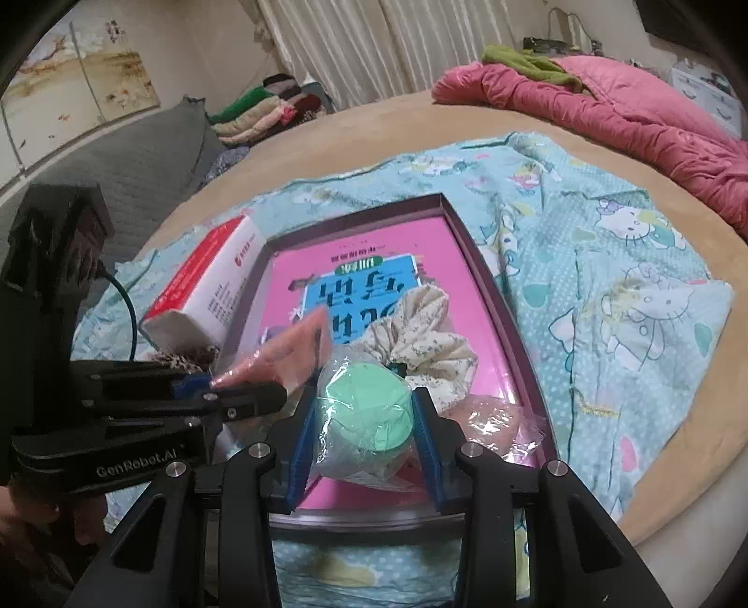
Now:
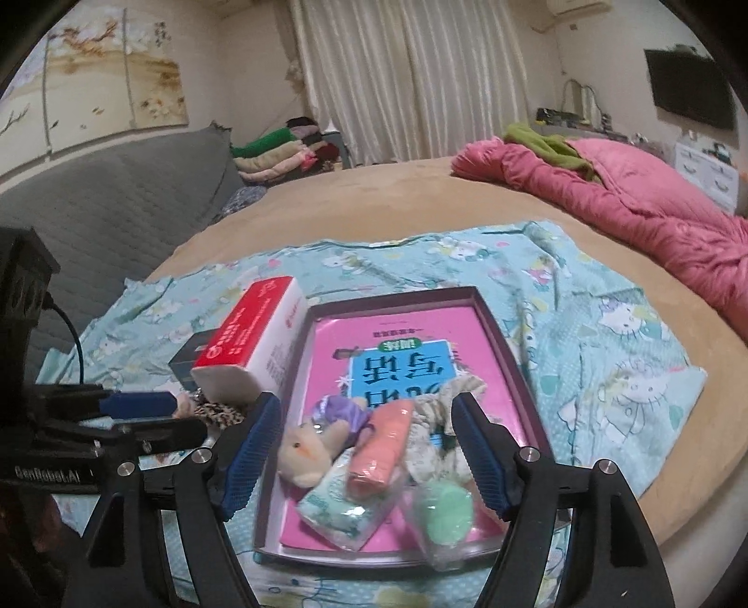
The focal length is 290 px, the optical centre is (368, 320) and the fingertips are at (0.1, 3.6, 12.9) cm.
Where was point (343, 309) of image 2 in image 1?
[300, 238]
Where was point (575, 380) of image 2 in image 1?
[571, 290]
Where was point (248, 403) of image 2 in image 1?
[196, 349]
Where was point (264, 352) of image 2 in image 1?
[206, 293]
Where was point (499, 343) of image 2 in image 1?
[471, 251]
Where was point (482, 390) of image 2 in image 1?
[442, 303]
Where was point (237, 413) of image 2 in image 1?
[186, 361]
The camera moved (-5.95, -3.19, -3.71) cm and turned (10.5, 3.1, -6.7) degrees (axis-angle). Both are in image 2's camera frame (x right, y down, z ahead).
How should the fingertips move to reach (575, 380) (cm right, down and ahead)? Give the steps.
In image 1: (571, 290)
Lens distortion: too large to triangulate
Depth ≈ 23.8 cm
Right of the camera ≈ 21.3 cm
Down from the camera ≈ 6.3 cm
Offset = (right, down, depth) - fingertips = (21.3, 6.3, 23.8) - (0.1, 3.6, 12.9) = (21.2, 2.7, 10.9) cm
Between the fingers? no
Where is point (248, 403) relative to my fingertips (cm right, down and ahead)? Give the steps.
In image 1: (196, 349)
Lens distortion: too large to triangulate
Depth ≈ 25.3 cm
Right of the camera ≈ -11.6 cm
Down from the camera ≈ 8.0 cm
Offset = (right, down, depth) - fingertips = (-11.6, 8.0, 25.3) - (0.1, 3.6, 12.9) = (-11.7, 4.4, 12.4) cm
Between the fingers? no
